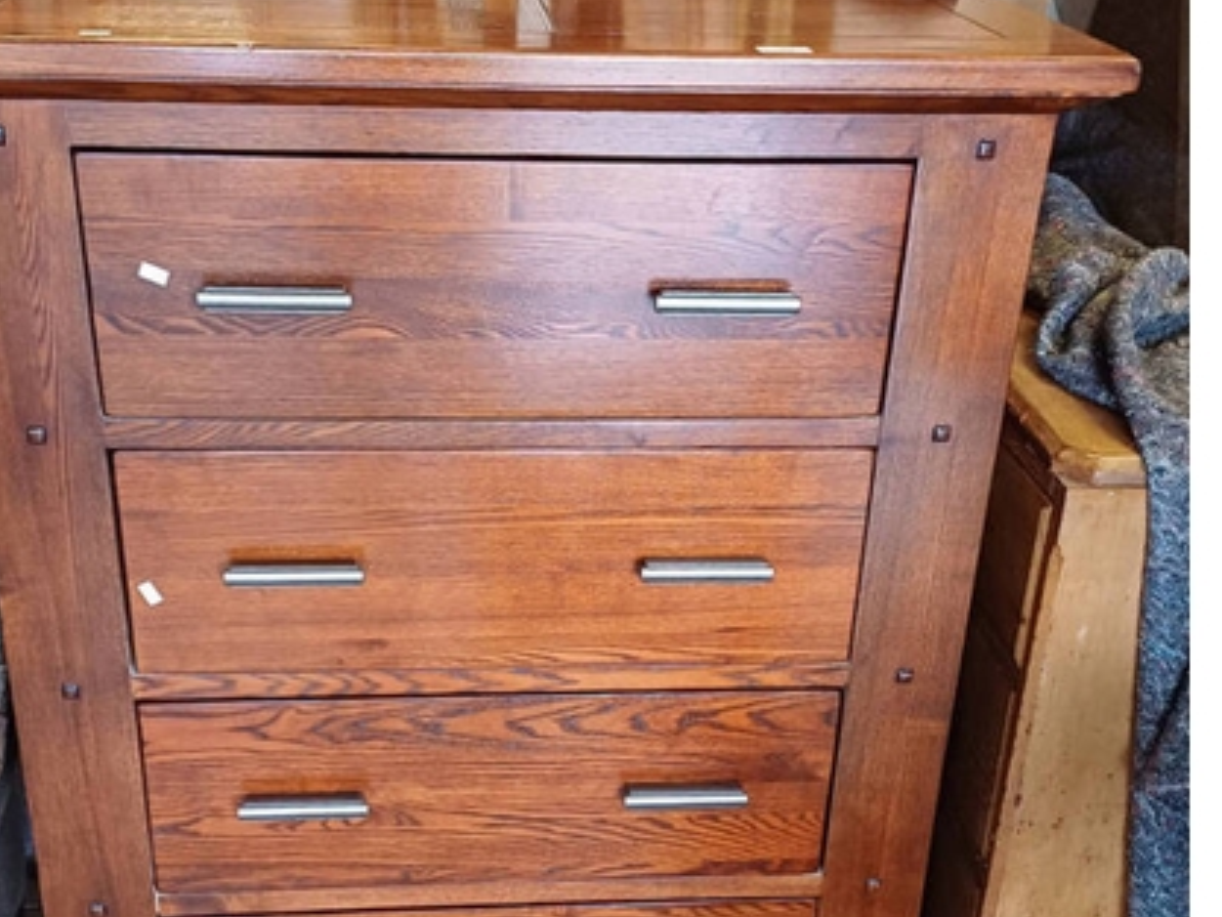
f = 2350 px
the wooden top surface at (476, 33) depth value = 1.88 meters
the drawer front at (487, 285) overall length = 0.65 meters
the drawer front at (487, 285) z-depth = 1.90 meters
